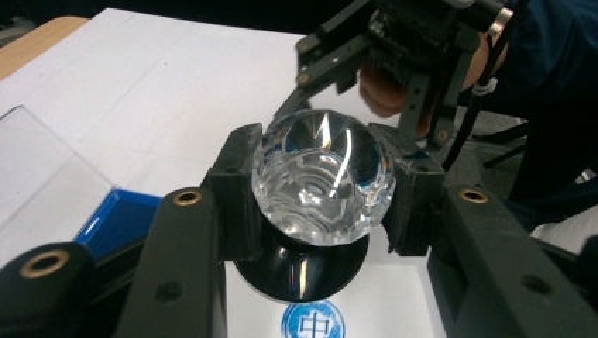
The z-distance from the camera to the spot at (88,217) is two hundred forty-eight millimetres.
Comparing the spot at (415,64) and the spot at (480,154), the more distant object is the spot at (480,154).
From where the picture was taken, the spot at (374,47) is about one hundred eighty-six millimetres away.
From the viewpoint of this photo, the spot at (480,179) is one thousand one hundred seventy-two millimetres away.
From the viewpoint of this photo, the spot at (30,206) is two hundred fifty-two millimetres away.
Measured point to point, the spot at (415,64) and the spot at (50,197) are three hundred four millimetres apart.
